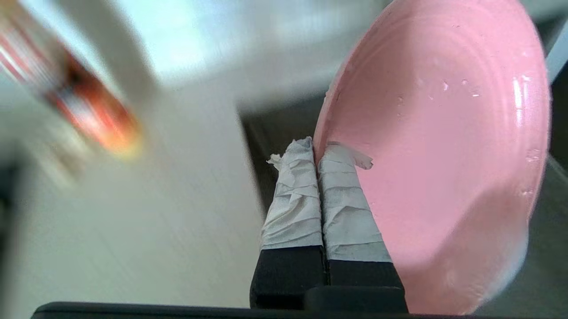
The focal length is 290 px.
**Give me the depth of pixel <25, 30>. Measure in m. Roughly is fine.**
0.27 meters

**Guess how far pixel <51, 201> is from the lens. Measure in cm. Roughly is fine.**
34 centimeters

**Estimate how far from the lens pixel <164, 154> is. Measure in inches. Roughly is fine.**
14 inches

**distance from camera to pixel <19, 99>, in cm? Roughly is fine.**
41 centimeters

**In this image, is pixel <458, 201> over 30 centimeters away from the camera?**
no

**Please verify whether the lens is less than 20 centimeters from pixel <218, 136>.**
no

